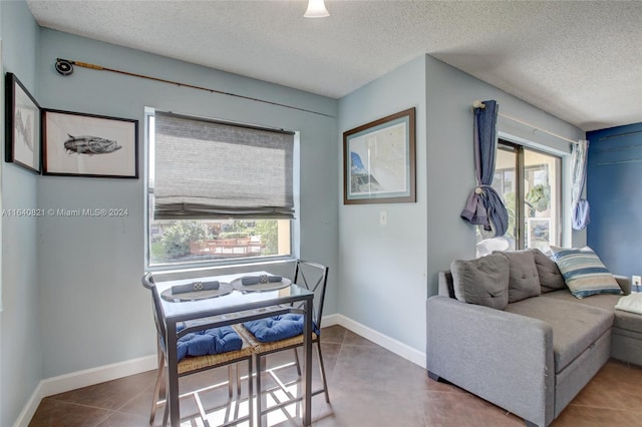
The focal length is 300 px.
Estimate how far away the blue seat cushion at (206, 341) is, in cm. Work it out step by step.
Edges: (176, 349), (241, 338)
True span ≈ 33.1 cm
Span in the image = √((241 - 176)² + (349 - 338)²) = 66 px
Distance = focal length · true span / span in the image = 300 · 33.1 / 66 = 150.5 cm
